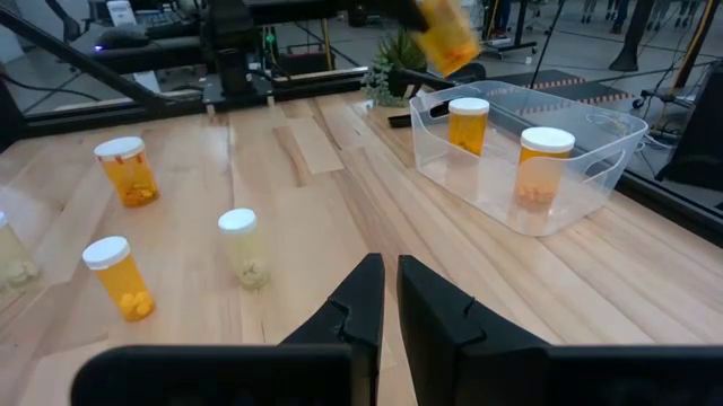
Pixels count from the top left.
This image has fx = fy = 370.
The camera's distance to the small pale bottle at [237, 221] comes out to 270 mm.
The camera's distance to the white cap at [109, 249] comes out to 247 mm.
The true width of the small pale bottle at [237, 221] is 27 mm.
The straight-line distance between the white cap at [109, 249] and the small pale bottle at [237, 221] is 86 mm.
